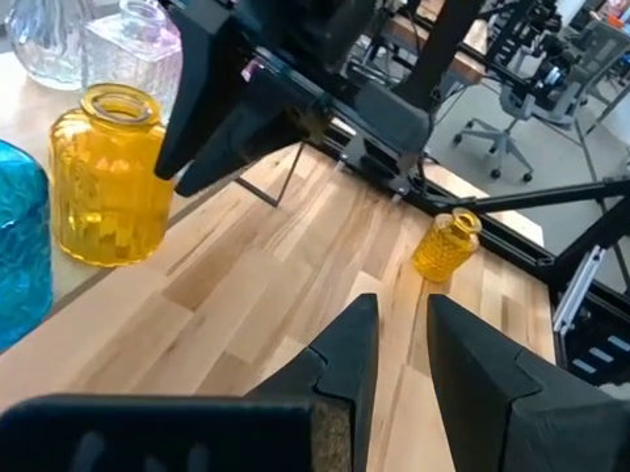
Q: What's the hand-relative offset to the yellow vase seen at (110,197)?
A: 14.4 cm left, 0.2 cm up, 11.5 cm forward
